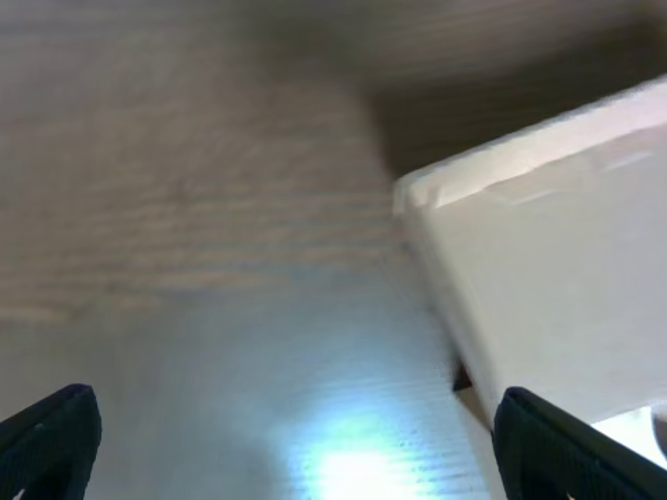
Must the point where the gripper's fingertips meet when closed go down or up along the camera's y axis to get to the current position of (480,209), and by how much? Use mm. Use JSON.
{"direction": "up", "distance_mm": 55}

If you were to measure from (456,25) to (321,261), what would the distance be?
0.19 m

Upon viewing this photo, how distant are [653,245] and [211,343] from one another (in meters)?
0.26

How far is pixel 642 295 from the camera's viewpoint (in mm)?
227

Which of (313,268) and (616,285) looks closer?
(616,285)

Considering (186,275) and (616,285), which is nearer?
(616,285)

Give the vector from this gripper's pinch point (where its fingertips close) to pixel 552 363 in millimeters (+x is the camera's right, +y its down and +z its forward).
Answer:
(113, 20, 128)

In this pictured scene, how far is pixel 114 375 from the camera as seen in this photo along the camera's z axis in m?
0.31

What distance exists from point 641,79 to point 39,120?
1.386 feet

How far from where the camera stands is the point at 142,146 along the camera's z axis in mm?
311

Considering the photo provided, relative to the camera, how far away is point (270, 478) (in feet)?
1.04

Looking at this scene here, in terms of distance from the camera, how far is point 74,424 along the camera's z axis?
3.23 inches

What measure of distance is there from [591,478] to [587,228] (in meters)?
0.19

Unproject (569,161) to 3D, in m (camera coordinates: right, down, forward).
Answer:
(0.122, -0.046, 0.247)

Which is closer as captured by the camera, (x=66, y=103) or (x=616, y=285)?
(x=616, y=285)

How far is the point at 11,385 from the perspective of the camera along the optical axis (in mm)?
309

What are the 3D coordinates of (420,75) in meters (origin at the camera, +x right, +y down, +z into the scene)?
(0.059, -0.121, 0.319)

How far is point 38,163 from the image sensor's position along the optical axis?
0.31 metres

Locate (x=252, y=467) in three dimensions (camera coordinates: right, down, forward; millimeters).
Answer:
(-58, 155, 317)

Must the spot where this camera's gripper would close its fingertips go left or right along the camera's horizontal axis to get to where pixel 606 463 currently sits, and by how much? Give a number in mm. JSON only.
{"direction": "right", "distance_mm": 48}

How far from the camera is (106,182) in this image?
1.017ft

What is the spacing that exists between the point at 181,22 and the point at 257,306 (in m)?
0.21

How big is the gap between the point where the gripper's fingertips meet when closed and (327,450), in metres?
0.25

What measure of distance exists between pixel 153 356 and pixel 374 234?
18.0 cm

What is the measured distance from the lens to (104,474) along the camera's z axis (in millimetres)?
312
